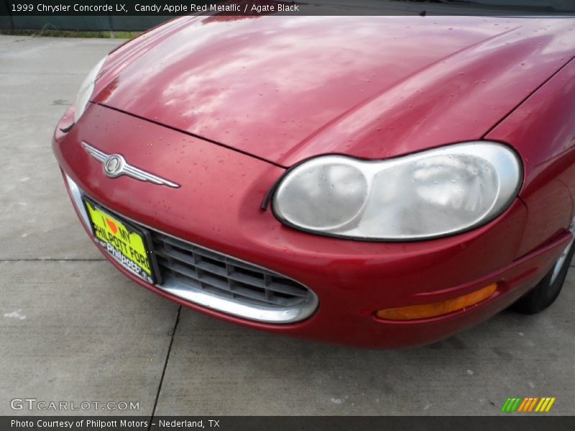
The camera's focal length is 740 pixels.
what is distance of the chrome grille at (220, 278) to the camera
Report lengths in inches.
68.5 in
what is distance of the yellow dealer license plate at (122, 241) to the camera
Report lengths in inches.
71.5 in
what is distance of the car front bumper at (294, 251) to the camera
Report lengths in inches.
60.3 in
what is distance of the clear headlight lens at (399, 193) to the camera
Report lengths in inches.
60.4 in
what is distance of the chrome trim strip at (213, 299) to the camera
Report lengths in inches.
68.9 in
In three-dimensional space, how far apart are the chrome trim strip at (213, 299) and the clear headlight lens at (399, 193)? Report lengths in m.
0.520 m
